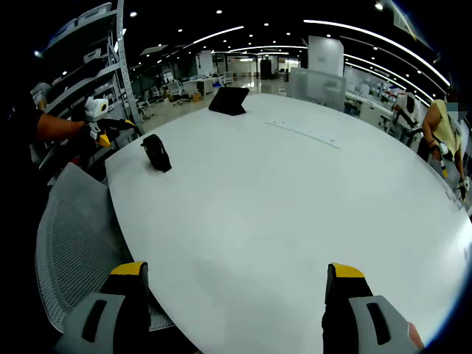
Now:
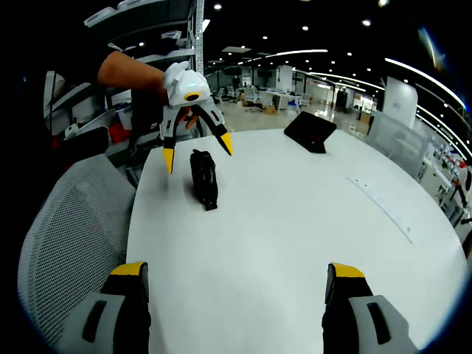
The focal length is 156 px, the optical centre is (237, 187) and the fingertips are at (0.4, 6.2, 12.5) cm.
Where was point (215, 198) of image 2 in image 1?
[168, 162]
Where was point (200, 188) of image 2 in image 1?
[155, 159]
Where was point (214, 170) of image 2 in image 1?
[162, 144]
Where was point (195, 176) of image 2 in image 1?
[150, 152]
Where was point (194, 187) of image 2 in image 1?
[151, 162]
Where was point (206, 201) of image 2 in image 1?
[162, 167]
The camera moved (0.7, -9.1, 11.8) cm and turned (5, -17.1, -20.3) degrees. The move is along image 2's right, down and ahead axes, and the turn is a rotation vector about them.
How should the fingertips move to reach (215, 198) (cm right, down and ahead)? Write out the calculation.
Match in image 1: (168, 162)
Lens distortion: too large to triangulate
Estimated depth ≈ 29.6 cm
Right of the camera = (x - centre x) * depth / focal length = (215 - 237) * 29.6 / 156 = -4.2 cm
Down from the camera = (y - centre y) * depth / focal length = (198 - 187) * 29.6 / 156 = 2.1 cm
Offset = (right, down, depth) - fingertips = (-4.2, 2.1, 29.6) - (0.4, 6.2, 12.5) = (-4.6, -4.1, 17.1) cm
Would the fingertips close on that exact spot? no
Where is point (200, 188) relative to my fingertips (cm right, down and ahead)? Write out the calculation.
Match in image 1: (155, 159)
Lens distortion: too large to triangulate
Estimated depth ≈ 29.0 cm
Right of the camera ≈ -7.1 cm
Down from the camera ≈ 0.1 cm
Offset = (right, down, depth) - fingertips = (-7.1, 0.1, 29.0) - (0.4, 6.2, 12.5) = (-7.5, -6.1, 16.5) cm
Would the fingertips close on that exact spot? no
